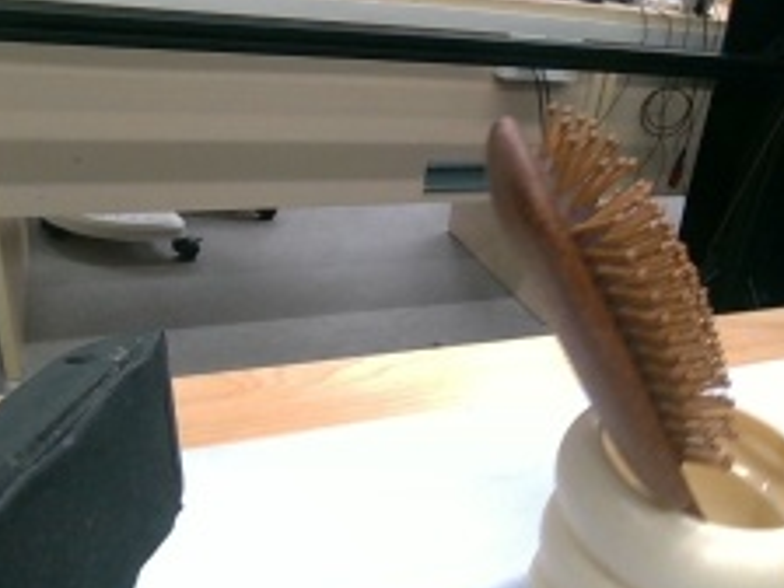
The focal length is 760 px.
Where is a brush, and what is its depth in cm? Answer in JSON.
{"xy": [589, 232], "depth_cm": 19.0}
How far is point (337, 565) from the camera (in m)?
0.334
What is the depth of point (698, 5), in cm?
165.2
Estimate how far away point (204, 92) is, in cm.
129.6
